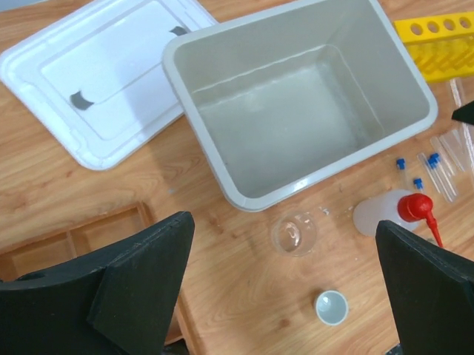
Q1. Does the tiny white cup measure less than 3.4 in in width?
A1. Yes.

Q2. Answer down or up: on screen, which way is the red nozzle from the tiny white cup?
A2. Up.

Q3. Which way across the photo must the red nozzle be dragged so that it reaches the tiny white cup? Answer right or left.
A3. Left.

